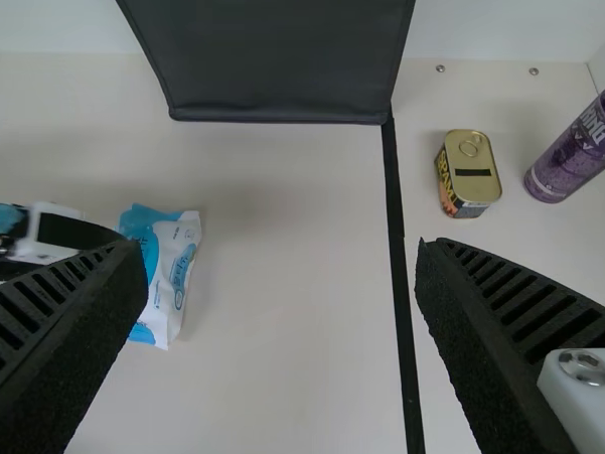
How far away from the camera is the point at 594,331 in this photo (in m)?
0.072

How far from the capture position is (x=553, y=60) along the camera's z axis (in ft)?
1.931

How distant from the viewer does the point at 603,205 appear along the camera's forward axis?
485 millimetres

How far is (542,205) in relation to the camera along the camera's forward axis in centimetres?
48.5

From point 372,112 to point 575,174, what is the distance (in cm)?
24.9

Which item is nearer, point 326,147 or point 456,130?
point 456,130

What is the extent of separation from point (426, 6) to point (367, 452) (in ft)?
1.776

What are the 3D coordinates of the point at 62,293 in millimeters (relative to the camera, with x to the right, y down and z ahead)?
(-53, 15, 87)

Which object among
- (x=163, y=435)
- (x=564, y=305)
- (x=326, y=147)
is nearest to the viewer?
(x=564, y=305)

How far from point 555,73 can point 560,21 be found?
7.4cm

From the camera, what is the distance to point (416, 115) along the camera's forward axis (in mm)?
544

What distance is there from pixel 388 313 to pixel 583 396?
0.383m

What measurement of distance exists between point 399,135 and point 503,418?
0.499m

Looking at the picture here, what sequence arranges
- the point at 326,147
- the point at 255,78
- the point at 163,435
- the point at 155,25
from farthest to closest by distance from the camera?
the point at 326,147 → the point at 255,78 → the point at 155,25 → the point at 163,435

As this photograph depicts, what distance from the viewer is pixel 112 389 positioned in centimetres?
40.0

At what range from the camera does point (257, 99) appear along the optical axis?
0.509 meters

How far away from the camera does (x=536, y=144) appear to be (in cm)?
52.4

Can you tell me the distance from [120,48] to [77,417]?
25.05 inches

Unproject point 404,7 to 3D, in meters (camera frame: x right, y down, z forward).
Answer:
(0.101, -0.217, 0.385)

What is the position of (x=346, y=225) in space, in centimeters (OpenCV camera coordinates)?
(5.3, -0.1, 47.4)

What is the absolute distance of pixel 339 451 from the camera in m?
0.375

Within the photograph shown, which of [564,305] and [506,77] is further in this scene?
[506,77]

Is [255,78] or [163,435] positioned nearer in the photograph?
[163,435]
